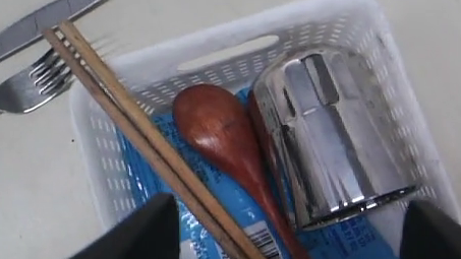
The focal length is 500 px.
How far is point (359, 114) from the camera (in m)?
0.228
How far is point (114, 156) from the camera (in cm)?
24.9
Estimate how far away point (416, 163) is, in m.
0.227
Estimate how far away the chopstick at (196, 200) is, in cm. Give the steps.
Actual size ≈ 1.1 cm
Edge pixels: (188, 207), (208, 191)
Apparent size = √((208 - 188)² + (207 - 191)²) = 26 px
Distance from the camera = focal length · actual size / apparent size = 500 · 1.1 / 26 = 21.2 cm
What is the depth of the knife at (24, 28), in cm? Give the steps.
Actual size ≈ 1.7 cm
Edge pixels: (19, 20), (32, 42)
Apparent size = √((32 - 19)² + (42 - 20)²) = 26 px
Distance from the camera = focal length · actual size / apparent size = 500 · 1.7 / 26 = 32.7 cm
